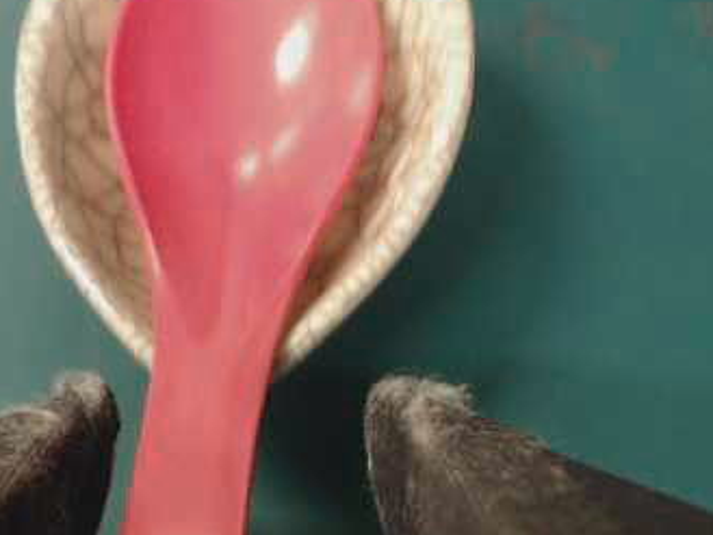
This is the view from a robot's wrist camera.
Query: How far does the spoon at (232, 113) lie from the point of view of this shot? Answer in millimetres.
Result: 202 mm
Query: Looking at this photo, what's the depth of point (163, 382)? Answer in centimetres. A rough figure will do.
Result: 16 cm
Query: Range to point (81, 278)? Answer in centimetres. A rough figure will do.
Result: 18 cm
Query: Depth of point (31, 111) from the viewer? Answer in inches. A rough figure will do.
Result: 8 in
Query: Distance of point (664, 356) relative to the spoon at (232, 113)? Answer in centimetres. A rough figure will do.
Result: 7 cm
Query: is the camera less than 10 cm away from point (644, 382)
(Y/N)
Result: N
